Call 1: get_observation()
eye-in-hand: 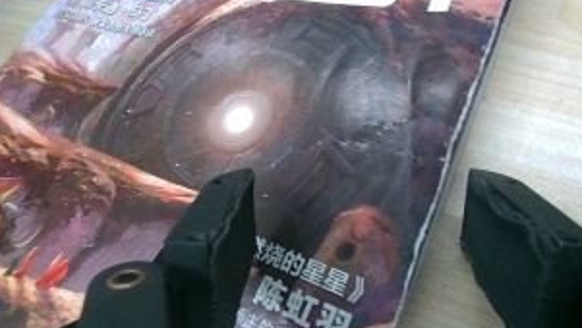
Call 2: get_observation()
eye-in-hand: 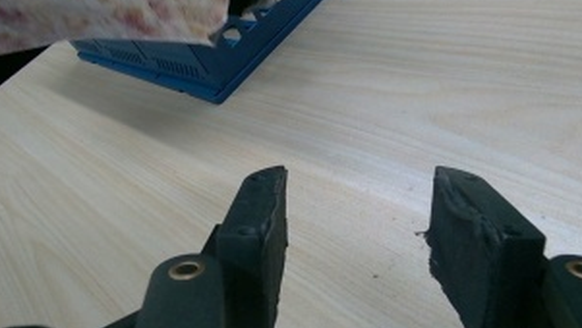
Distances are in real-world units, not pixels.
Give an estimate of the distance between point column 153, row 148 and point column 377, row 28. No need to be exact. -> Roughly 17 cm.
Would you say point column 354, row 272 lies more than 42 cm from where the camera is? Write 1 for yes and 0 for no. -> 0
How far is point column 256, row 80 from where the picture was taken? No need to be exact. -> Close to 30 cm.
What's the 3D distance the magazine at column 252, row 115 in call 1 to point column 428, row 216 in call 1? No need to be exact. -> Close to 6 cm.
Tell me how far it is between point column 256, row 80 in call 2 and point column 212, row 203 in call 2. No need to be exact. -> Close to 10 cm.
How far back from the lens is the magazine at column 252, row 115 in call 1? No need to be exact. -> Roughly 13 cm from the viewpoint.
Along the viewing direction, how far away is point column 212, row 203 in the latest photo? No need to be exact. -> Point column 212, row 203 in the latest photo sits about 23 cm away.
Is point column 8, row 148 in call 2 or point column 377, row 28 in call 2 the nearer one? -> That would be point column 377, row 28 in call 2.
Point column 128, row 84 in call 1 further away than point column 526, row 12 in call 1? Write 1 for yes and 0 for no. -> 1
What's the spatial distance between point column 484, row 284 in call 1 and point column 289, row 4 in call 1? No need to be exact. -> roughly 11 cm
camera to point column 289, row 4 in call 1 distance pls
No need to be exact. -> That's 15 cm.
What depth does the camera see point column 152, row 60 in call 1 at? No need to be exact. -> 16 cm from the camera.
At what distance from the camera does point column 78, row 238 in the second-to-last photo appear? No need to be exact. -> 13 cm, roughly.
